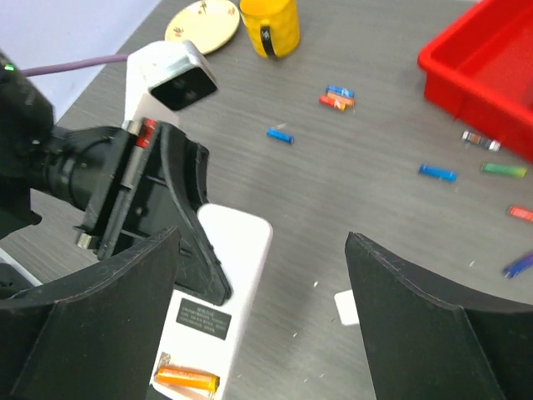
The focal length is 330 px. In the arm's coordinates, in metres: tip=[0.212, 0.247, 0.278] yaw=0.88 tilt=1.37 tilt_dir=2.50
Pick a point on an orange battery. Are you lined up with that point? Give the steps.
Orange battery: pixel (330, 102)
Where the gripper would land, going straight down: (321, 318)
Gap right in the picture: about 0.037 m
Gap up in the picture: about 0.300 m
Picture right, in the arm's axes = (cos(yaw), sin(yaw)) = (cos(0.88), sin(0.88)) = (0.637, 0.771)
Picture up, in the arm's axes = (-sin(yaw), cos(yaw)) = (-0.771, 0.637)
Move = gap right * picture right + gap up * picture up = 0.037 * (0.637, 0.771) + 0.300 * (-0.771, 0.637) = (-0.208, 0.220) m
Goal = tip + move = (0.212, 0.247) + (-0.208, 0.220) = (0.004, 0.467) m
Length of the move = sqrt((-0.208)^2 + 0.220^2) = 0.303 m
Lined up (within 0.02 m)? 0.303 >= 0.02, so no
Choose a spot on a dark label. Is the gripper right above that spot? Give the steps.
Dark label: pixel (195, 316)
Where the gripper would land, going straight down: (321, 318)
Gap right in the picture: about -0.064 m
Gap up in the picture: about -0.022 m
Picture right, in the arm's axes = (cos(yaw), sin(yaw)) = (cos(0.88), sin(0.88)) = (0.637, 0.771)
Picture up, in the arm's axes = (-sin(yaw), cos(yaw)) = (-0.771, 0.637)
Move = gap right * picture right + gap up * picture up = -0.064 * (0.637, 0.771) + (-0.022) * (-0.771, 0.637) = (-0.024, -0.063) m
Goal = tip + move = (0.212, 0.247) + (-0.024, -0.063) = (0.188, 0.184) m
Length of the move = sqrt((-0.024)^2 + (-0.063)^2) = 0.067 m
Lined up (within 0.02 m)? 0.067 >= 0.02, so no
